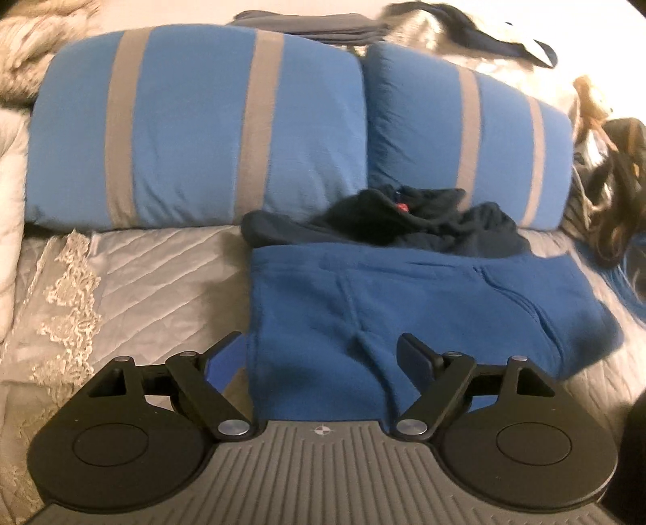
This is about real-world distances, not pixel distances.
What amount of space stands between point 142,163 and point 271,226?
0.676ft

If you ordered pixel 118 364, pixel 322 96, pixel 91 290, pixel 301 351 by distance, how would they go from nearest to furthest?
pixel 118 364
pixel 301 351
pixel 91 290
pixel 322 96

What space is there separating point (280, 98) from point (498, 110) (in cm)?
40.8

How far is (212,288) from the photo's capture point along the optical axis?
345mm

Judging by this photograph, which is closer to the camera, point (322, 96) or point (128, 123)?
point (128, 123)

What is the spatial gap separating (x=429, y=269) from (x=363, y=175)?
0.646 feet

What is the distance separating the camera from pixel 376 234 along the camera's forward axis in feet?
1.37

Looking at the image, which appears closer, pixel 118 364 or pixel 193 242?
pixel 118 364

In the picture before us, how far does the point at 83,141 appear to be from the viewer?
281mm

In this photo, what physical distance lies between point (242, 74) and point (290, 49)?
0.09 meters

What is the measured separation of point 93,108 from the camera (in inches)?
10.64

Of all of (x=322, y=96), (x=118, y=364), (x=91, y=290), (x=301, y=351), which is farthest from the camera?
(x=322, y=96)

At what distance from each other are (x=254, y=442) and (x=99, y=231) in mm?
458

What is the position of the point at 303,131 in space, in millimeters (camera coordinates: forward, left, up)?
(394, 28, 201)

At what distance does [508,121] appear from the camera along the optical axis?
1.467 ft

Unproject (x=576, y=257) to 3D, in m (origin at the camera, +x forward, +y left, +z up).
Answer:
(0.518, -0.604, 0.036)

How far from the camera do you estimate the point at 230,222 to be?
43.9cm

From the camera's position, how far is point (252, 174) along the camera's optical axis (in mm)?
397

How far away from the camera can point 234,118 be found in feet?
1.17

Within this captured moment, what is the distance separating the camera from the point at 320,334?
239 millimetres

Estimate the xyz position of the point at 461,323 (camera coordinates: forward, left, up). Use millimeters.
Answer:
(283, -143, -53)

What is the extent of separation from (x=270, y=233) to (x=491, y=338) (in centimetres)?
28.0

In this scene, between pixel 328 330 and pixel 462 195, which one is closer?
pixel 328 330
